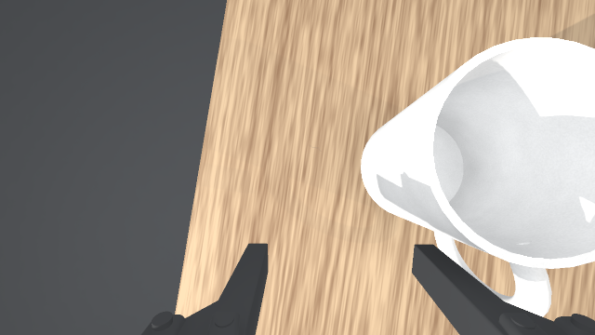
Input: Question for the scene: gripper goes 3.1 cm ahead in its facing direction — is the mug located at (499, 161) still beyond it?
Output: yes
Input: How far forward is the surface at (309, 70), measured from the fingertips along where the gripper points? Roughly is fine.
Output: 10 cm
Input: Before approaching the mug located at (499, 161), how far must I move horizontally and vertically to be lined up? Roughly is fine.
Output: 10 cm to the right, 4 cm up
